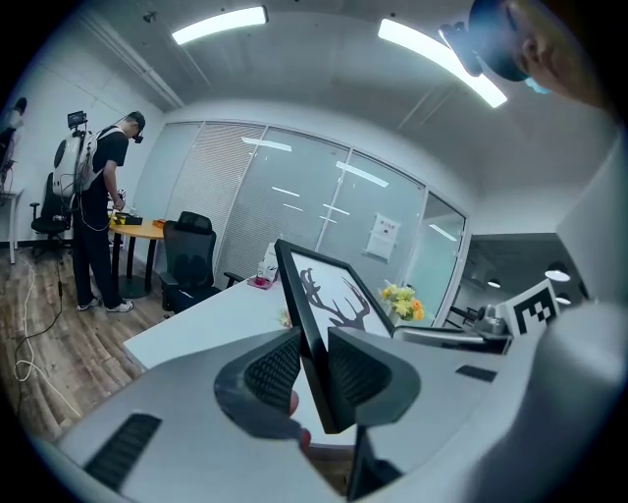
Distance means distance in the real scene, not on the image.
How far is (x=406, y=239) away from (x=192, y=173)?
292.2 cm

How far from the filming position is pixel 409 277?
1.655 meters

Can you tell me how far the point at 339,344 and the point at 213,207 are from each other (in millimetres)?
2040

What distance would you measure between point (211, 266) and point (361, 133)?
2321mm

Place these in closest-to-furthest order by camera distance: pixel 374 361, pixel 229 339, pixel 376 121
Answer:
pixel 374 361
pixel 229 339
pixel 376 121

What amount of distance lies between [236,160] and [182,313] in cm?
186.5

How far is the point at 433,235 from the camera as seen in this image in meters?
1.657

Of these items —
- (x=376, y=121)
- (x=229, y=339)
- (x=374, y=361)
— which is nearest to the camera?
(x=374, y=361)

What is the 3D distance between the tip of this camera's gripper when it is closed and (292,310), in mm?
29

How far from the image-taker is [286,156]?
154.0 centimetres

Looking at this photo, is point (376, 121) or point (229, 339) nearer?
point (229, 339)

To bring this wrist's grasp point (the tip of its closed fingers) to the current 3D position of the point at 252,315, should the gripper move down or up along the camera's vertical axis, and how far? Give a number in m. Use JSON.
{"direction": "down", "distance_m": 0.209}

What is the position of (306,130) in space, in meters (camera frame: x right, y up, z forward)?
(-0.082, 1.530, 1.521)

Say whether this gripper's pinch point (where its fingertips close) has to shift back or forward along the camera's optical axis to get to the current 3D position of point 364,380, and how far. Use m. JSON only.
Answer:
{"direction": "back", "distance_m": 0.046}

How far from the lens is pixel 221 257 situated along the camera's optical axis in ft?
5.283

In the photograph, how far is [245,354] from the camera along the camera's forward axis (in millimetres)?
67

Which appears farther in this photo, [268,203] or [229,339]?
[268,203]

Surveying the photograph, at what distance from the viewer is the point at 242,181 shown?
1557 mm

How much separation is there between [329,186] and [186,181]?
195.2 cm

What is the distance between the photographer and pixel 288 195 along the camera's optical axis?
1.560 meters

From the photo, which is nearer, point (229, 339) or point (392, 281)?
point (229, 339)

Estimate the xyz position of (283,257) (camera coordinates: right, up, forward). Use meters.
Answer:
(-0.032, -0.005, 0.154)

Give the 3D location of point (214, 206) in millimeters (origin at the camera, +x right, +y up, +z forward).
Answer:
(-1217, 573, 1578)

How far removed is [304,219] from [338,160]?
2.639ft

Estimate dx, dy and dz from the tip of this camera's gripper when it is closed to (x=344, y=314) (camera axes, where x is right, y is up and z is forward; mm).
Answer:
(24, -10, 33)

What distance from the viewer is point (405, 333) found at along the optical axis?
142mm

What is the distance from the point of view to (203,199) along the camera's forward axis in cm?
157.4
